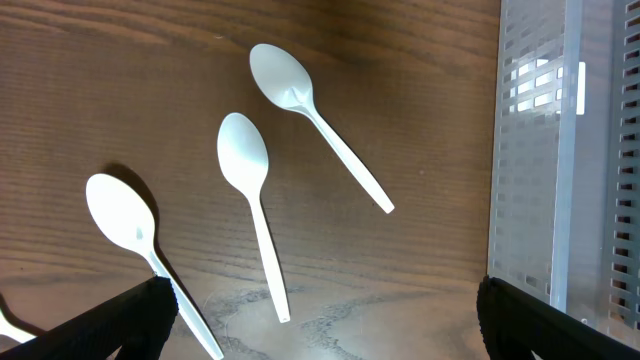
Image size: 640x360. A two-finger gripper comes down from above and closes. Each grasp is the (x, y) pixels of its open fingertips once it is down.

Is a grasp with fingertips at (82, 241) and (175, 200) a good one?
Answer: Yes

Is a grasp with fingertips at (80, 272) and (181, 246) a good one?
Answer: No

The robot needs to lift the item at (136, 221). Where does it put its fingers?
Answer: [[93, 237], [163, 198]]

